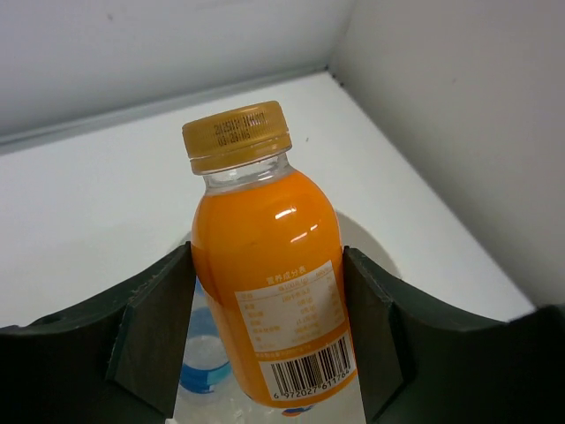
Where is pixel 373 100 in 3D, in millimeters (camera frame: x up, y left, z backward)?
(260, -204, -801)

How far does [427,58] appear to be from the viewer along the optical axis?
66.4 cm

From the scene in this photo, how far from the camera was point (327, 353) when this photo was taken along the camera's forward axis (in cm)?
13.0

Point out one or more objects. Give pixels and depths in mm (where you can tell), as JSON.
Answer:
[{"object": "blue cap", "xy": [200, 374]}, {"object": "orange bottle", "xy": [265, 274], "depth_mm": 118}]

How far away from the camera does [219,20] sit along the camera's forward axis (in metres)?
0.583

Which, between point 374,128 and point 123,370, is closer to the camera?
point 123,370

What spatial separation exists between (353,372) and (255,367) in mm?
41

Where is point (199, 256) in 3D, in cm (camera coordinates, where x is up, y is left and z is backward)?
(-1.6, 3.2, -12.8)

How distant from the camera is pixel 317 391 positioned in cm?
13.1

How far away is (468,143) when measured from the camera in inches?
26.22

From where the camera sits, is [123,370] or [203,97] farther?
[203,97]

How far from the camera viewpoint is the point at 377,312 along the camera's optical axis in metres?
0.094

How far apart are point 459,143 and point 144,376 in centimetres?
72.4

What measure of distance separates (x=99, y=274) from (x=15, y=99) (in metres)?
0.290

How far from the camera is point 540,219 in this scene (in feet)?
2.021

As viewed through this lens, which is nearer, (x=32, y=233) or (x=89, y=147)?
(x=32, y=233)

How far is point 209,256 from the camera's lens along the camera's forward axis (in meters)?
0.124

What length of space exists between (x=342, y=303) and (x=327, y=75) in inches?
29.21
